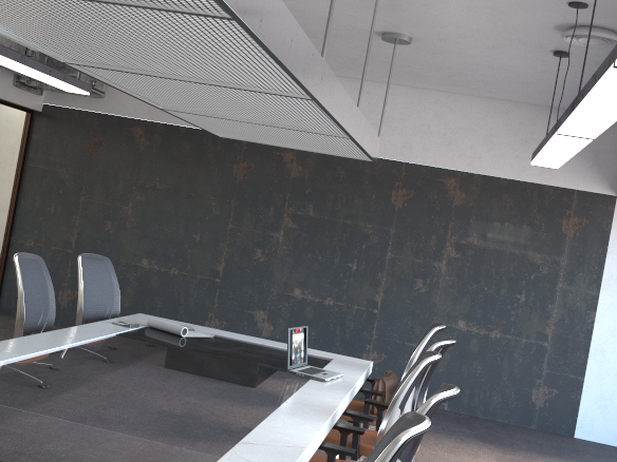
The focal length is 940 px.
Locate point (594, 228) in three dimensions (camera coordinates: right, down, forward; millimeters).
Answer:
(2960, -30, 9886)

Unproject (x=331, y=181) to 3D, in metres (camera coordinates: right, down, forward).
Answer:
(0.25, -0.54, 10.33)

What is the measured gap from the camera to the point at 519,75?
8.52 meters

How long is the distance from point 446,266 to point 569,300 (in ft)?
4.29

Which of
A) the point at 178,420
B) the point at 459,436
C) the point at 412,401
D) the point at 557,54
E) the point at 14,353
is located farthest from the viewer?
the point at 459,436

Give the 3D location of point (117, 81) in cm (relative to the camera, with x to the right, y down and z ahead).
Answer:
(-110, -86, 534)

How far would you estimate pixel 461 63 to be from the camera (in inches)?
332

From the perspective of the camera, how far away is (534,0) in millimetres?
6000

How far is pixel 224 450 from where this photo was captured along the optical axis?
376 cm

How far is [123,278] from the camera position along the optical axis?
10682mm

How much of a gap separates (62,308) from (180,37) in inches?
308

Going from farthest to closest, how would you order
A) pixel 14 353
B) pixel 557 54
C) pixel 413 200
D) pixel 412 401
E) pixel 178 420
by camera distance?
pixel 413 200 > pixel 557 54 > pixel 412 401 > pixel 14 353 > pixel 178 420

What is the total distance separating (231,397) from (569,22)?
3.50m

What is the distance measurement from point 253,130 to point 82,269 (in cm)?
167

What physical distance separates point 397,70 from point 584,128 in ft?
14.7

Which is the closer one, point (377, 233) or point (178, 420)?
point (178, 420)

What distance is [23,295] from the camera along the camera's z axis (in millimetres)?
6001

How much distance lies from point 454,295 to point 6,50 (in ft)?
18.2

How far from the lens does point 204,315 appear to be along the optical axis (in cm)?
1052

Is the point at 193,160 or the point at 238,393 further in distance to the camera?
the point at 193,160

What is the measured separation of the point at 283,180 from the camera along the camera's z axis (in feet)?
34.2

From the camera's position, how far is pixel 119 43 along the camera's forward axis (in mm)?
3923

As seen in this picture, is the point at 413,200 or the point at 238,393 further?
the point at 413,200
